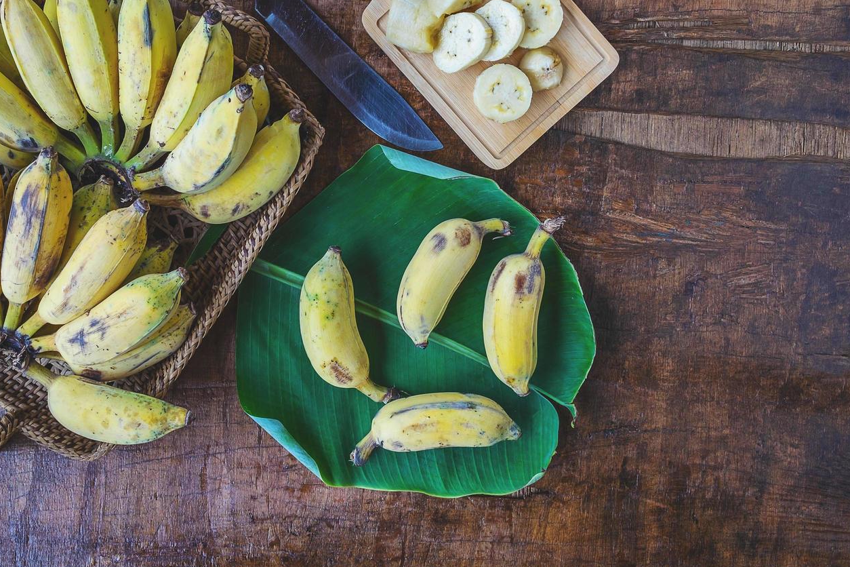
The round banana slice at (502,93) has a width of 4 cm.
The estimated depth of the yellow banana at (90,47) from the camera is 50 cm.
